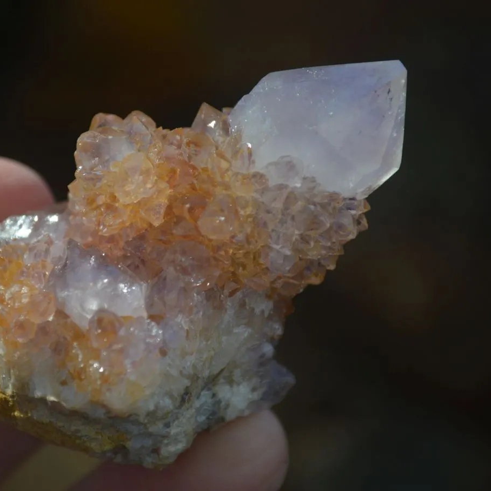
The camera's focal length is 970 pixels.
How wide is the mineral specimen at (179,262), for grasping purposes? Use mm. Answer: 35 millimeters
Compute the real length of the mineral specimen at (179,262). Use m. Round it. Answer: 0.06 meters
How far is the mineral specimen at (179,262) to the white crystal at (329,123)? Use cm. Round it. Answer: 2 centimeters
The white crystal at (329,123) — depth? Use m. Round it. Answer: 0.10 meters
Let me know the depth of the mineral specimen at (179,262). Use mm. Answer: 103 millimeters
